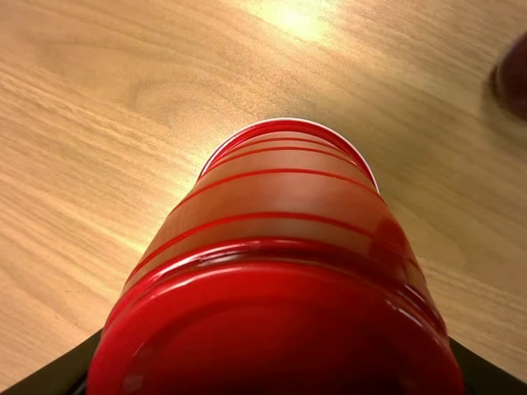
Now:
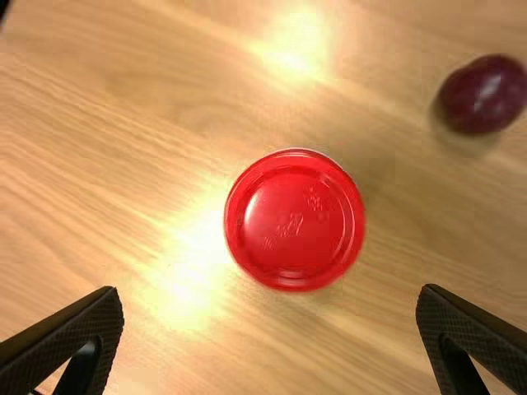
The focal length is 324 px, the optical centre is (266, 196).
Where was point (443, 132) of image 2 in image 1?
[500, 118]
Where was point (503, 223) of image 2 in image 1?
out of view
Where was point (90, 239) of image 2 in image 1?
[41, 255]
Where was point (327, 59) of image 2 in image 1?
[337, 13]
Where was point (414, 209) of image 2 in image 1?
[452, 223]
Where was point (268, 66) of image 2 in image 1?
[253, 25]
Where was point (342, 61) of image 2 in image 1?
[359, 15]
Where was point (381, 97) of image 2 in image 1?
[413, 68]
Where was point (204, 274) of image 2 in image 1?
hidden
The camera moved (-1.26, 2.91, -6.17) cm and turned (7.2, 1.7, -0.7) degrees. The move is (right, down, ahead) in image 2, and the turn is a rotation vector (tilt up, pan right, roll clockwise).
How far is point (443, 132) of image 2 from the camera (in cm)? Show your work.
In image 1: (500, 118)
Lens distortion: small
With the camera's turn undone = (500, 118) rotated by (-7.2, -1.7, 0.7) degrees = (482, 164)
Shift in x = 482 − 443 = 39 px
Pixels from centre = 482 − 266 = 216 px
Depth = (focal length × move right − pixels from centre × move ahead) / shift = (324 × (-1.26) − 216 × (-6.17)) / 39 = (-408.24 − (-1332.72)) / 39 = 924.48 / 39 = 23.7 cm
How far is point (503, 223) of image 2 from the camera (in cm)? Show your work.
In image 1: out of view, so can't triangulate
Depth by eye ≈ 23.4 cm
